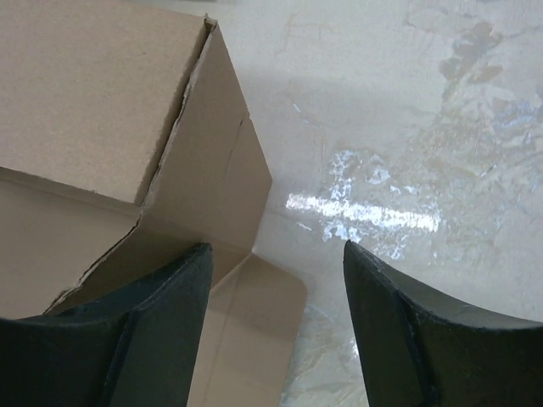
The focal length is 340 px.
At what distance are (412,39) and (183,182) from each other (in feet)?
0.831

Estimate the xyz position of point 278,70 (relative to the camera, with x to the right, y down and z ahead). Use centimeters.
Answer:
(0.0, -11.7, 28.3)

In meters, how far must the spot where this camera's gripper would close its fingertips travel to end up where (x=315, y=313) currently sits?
0.131

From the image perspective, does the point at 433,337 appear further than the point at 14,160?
No

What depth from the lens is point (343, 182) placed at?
0.880ft

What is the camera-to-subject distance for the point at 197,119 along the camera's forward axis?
0.110 metres

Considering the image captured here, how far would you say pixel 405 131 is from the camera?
26.7cm

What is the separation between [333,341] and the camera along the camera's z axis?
0.257 metres

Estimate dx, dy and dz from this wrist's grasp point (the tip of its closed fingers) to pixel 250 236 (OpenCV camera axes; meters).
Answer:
(-0.019, 0.002, 0.099)

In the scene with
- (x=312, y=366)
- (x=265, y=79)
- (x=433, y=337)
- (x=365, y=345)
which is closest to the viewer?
(x=433, y=337)

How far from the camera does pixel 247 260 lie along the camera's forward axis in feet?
0.882

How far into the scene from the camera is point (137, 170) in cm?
9.3

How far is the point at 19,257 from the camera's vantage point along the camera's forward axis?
286 mm

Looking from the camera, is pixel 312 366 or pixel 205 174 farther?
pixel 312 366

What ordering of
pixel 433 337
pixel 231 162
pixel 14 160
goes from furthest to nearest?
pixel 231 162, pixel 14 160, pixel 433 337

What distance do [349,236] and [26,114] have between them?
0.218 meters

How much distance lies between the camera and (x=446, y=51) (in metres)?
0.270

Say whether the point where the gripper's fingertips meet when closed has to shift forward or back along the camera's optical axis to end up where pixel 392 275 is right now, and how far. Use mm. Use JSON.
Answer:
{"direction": "back", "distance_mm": 47}

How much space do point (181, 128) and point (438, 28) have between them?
267 mm

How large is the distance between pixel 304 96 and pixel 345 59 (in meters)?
0.047

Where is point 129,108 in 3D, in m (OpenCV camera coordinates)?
(-0.044, -0.029, 0.097)

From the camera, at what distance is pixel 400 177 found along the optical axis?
264mm

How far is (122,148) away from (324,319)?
0.688ft

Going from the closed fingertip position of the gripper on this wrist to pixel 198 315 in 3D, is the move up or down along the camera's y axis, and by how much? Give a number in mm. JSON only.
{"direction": "down", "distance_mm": 23}

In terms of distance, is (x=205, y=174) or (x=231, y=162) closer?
(x=205, y=174)

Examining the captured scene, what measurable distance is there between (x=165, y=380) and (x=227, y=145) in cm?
9.2

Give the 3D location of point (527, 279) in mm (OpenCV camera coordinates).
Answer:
(187, 53, 247)
